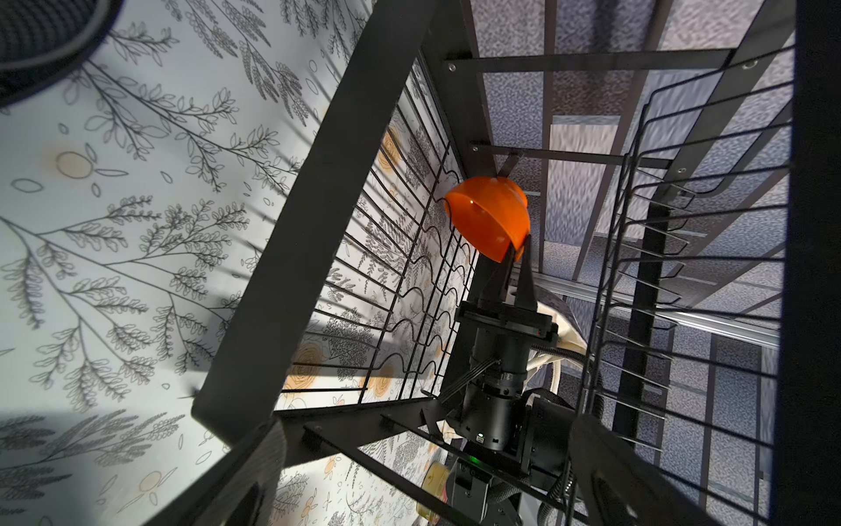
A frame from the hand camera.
Set the gripper width for the orange bowl: how wide is it?
(A) 5.9 centimeters (B) 19.1 centimeters (C) 8.7 centimeters (D) 12.9 centimeters
(C) 8.7 centimeters
Compute the depth of the orange bowl in camera coordinates.
(A) 14.3 centimeters (B) 29.1 centimeters (C) 7.1 centimeters
(B) 29.1 centimeters
